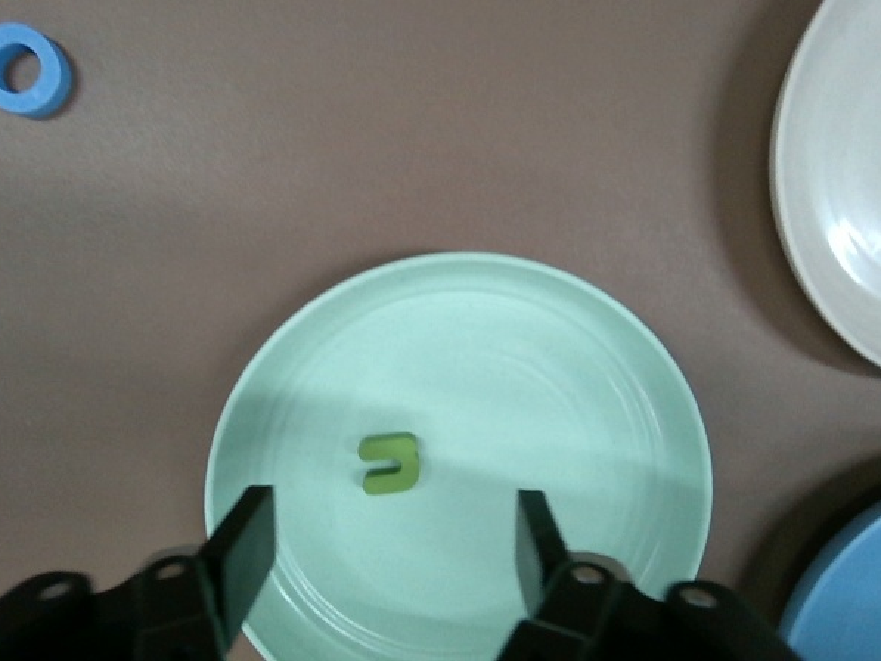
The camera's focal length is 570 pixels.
Is 0.1 meters more than the distance from the fingertips to the small green letter?
A. No
B. Yes
B
